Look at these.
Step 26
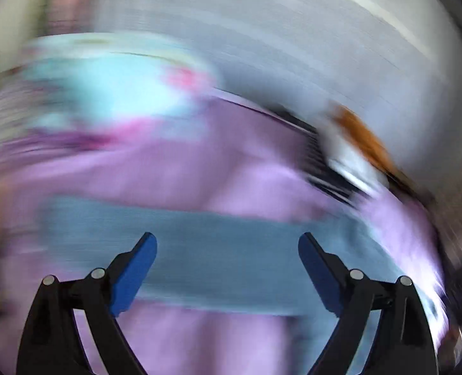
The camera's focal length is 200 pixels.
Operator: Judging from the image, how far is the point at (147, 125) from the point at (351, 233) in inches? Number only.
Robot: 16.8
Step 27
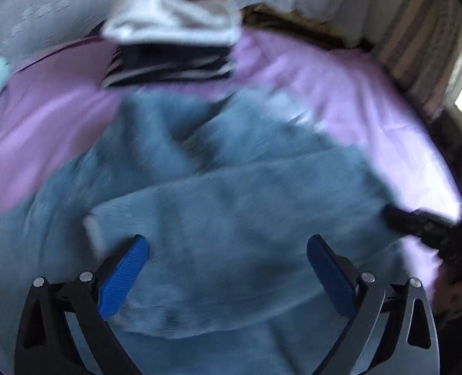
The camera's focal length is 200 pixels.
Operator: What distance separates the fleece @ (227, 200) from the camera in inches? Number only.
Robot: 5.2
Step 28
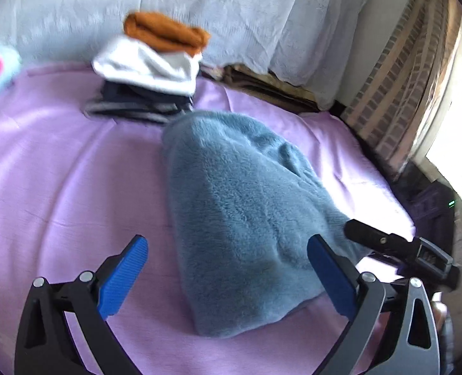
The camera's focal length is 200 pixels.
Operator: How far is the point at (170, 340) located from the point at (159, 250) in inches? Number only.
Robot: 3.0
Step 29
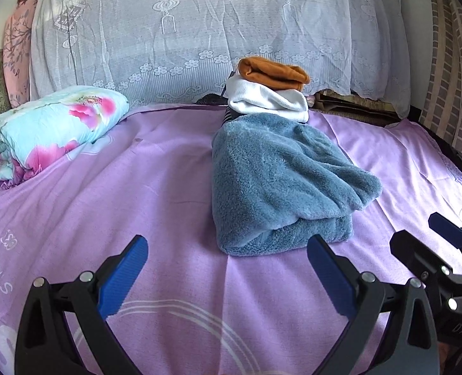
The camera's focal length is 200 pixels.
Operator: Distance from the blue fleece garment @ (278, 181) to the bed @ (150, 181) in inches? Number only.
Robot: 6.9
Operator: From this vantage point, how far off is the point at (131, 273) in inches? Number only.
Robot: 3.4
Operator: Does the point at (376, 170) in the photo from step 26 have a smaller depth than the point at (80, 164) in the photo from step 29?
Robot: no
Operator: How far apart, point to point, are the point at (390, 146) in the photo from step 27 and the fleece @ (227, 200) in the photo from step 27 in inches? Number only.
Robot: 14.2
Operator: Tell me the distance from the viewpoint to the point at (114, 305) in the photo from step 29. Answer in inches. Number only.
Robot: 2.5
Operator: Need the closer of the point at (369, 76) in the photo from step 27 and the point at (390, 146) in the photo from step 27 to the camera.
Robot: point at (390, 146) in the photo from step 27
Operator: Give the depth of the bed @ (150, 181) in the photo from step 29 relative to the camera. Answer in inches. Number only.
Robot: 10.0
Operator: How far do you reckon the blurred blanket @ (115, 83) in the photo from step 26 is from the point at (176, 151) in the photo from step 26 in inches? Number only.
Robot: 5.8
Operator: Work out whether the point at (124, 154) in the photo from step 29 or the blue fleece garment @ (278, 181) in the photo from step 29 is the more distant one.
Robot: point at (124, 154) in the photo from step 29
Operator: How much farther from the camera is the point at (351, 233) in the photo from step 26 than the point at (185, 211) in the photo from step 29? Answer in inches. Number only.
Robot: 4.1
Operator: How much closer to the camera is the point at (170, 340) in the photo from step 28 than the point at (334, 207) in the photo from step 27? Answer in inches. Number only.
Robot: 2.0
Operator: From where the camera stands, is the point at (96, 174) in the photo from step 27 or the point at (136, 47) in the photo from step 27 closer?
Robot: point at (96, 174) in the photo from step 27
